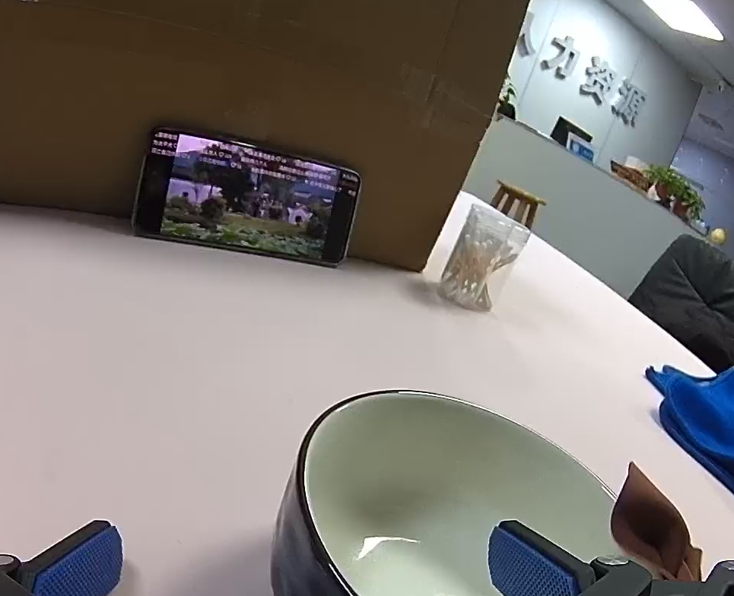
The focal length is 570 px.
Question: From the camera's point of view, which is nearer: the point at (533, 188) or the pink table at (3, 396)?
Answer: the pink table at (3, 396)

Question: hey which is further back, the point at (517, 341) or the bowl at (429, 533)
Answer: The point at (517, 341) is deeper.

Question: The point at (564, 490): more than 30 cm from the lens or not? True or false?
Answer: false

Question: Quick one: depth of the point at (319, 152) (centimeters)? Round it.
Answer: Maybe 43 cm.

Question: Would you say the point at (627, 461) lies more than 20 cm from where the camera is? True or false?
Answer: true

